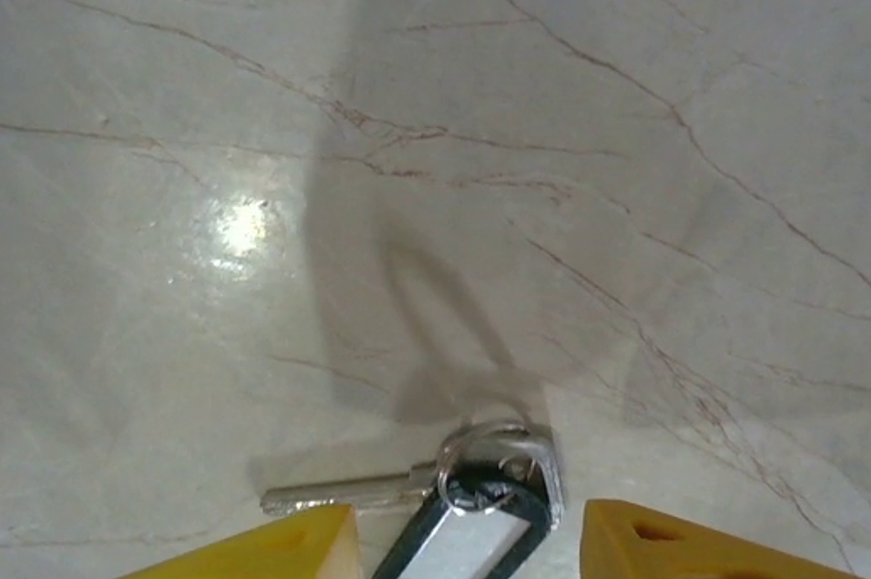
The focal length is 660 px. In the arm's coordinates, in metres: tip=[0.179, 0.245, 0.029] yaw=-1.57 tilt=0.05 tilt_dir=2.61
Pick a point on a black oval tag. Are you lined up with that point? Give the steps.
Black oval tag: at (462, 549)
Where the gripper would land: (469, 455)
Offset right in the picture ≈ -0.002 m
Offset up in the picture ≈ -0.026 m
Picture right, in the arm's axes = (cos(yaw), sin(yaw)) = (cos(-1.57), sin(-1.57)) = (0.001, -1.000)
Picture up, in the arm's axes = (-sin(yaw), cos(yaw)) = (1.000, 0.001)
Move = offset right × picture right + offset up × picture up = -0.002 × (0.001, -1.000) + (-0.026) × (1.000, 0.001) = (-0.026, 0.002) m
Goal = tip + move = (0.179, 0.245) + (-0.026, 0.002) = (0.153, 0.247) m
Length of the move = √((-0.026)² + 0.002²) = 0.026 m
Lined up (within 0.02 m)? 0.026 ≥ 0.02, so no
